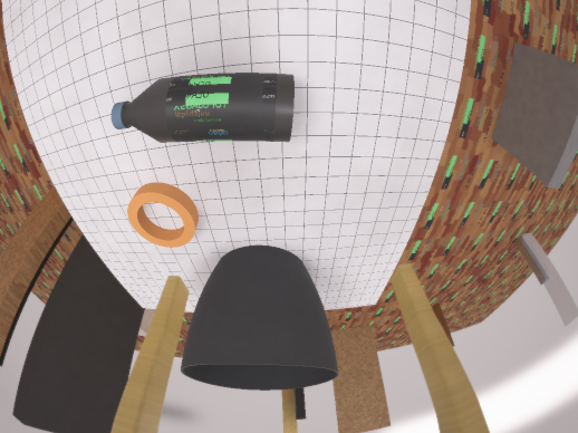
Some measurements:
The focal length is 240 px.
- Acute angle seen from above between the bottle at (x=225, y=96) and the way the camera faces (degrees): 83
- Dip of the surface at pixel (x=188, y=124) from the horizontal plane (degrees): 9
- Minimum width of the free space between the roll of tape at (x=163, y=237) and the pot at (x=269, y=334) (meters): 0.06
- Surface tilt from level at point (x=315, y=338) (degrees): 87
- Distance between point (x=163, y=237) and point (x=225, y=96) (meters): 0.26
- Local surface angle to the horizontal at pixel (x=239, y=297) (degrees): 82
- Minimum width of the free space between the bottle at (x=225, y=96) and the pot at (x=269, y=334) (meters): 0.18
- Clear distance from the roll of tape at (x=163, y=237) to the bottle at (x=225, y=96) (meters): 0.09
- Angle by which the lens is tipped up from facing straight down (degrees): 42
